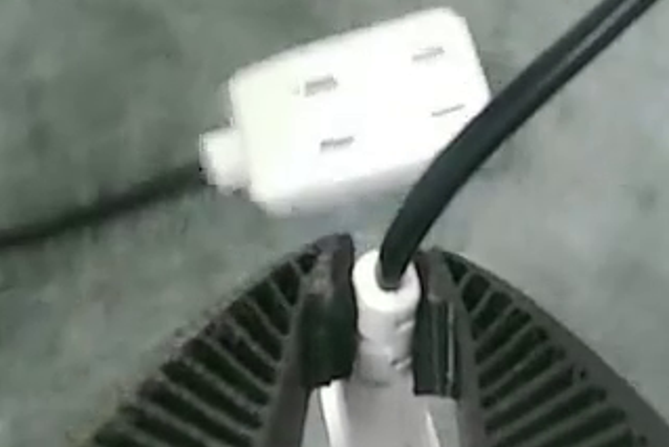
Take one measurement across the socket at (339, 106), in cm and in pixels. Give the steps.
Real size ≈ 3.4 cm
Edges: (321, 41), (365, 196)
Size in pixels = √((365 − 321)² + (196 − 41)²) = 161 px
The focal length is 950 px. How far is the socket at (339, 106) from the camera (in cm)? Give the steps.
Distance = focal length × real size ÷ size in pixels = 950 × 3.4 ÷ 161 = 20.1 cm
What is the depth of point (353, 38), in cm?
19.8
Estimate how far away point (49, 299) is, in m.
0.19
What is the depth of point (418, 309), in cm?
12.4
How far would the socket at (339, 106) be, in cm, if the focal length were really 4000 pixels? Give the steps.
Distance = focal length × real size ÷ size in pixels = 4000 × 3.4 ÷ 161 = 84.5 cm
